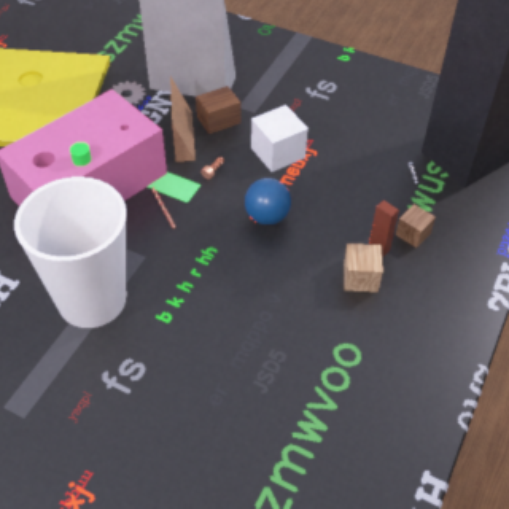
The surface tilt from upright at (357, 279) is 1 deg.
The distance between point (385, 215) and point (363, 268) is 4.5 centimetres.
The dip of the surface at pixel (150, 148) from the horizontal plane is 90 deg.
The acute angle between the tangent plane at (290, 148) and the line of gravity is 0 deg.
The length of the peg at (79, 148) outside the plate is 1.3 centimetres.
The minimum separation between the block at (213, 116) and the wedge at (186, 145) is 0.5 centimetres.
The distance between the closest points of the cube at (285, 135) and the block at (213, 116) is 3.5 centimetres.
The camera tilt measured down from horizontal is 52 deg.
